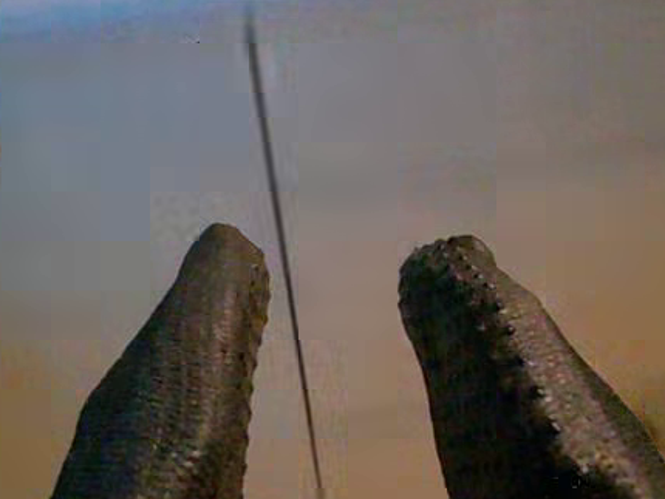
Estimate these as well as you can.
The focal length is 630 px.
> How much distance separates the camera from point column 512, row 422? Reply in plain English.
Looking through the camera, point column 512, row 422 is about 6.7 centimeters away.
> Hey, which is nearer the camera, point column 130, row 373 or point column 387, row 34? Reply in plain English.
In the depth comparison of point column 130, row 373 and point column 387, row 34, the closer one is point column 130, row 373.
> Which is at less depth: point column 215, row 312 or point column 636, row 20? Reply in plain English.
Looking at point column 215, row 312 and point column 636, row 20, what sits nearer the lens is point column 215, row 312.
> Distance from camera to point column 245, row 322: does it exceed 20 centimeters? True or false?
false
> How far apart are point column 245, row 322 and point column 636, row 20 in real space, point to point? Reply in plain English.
Point column 245, row 322 and point column 636, row 20 sit about 36.6 centimeters from each other.
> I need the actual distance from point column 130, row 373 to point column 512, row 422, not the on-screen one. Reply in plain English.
The actual distance between point column 130, row 373 and point column 512, row 422 is close to 4.1 centimeters.
